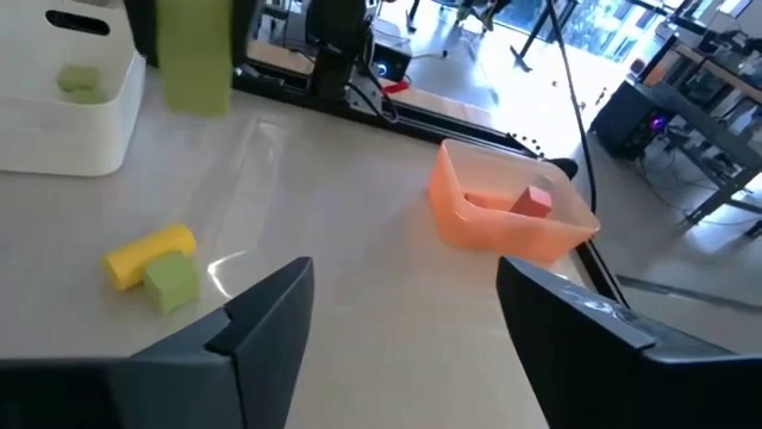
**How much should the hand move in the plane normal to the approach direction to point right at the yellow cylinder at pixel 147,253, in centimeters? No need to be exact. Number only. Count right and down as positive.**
-18, 7

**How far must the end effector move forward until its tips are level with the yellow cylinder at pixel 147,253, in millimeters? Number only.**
159

